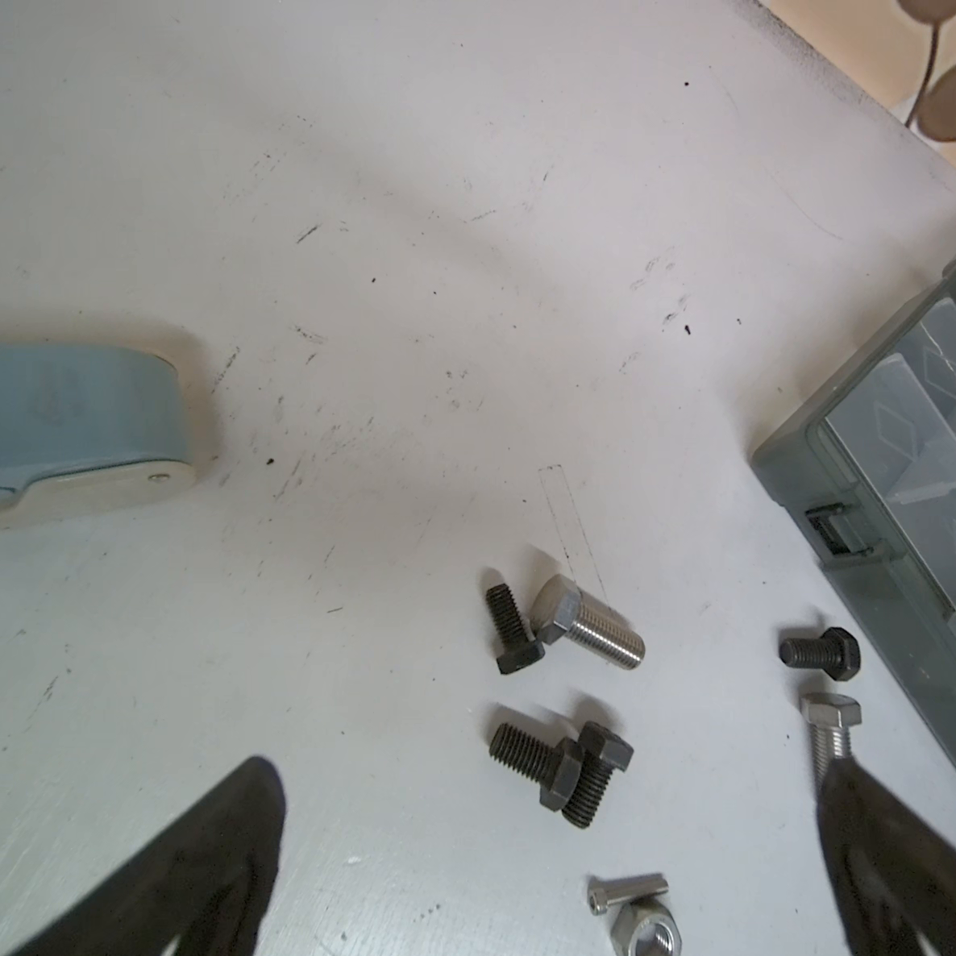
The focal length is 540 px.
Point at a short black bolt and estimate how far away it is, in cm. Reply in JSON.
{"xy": [831, 653], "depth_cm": 26.6}
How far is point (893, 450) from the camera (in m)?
0.293
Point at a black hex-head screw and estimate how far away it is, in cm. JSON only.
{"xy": [605, 750], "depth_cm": 21.2}
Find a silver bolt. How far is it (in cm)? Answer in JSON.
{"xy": [605, 891], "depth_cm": 21.7}
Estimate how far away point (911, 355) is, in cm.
32.3
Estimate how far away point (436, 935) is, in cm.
19.5
